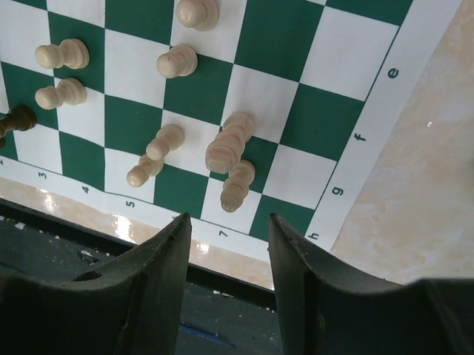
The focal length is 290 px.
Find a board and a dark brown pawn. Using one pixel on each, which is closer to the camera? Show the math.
Board: at (323, 72), depth ≈ 15.0 cm
Dark brown pawn: at (20, 118), depth ≈ 18.9 cm
Comparison: 15.0 < 18.9
Closer to the camera: board
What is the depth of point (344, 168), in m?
0.173
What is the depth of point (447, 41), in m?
0.134
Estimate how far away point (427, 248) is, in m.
0.189
